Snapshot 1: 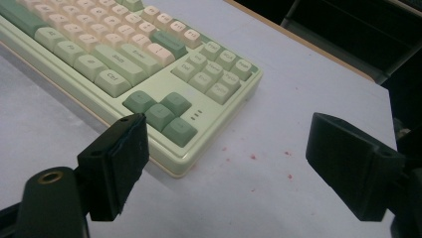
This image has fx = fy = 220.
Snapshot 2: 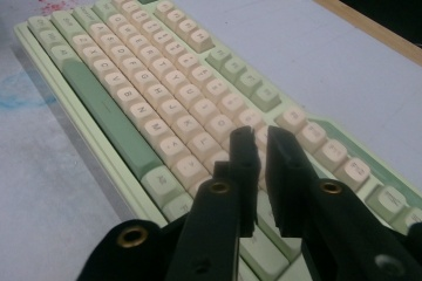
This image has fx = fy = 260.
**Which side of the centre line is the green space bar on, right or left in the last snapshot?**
left

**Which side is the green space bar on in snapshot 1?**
left

